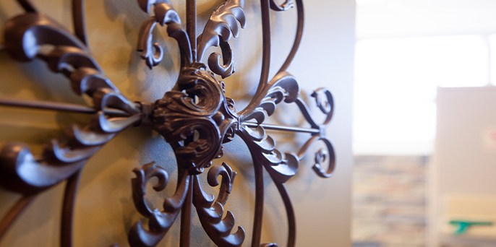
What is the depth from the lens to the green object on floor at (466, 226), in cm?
186.7
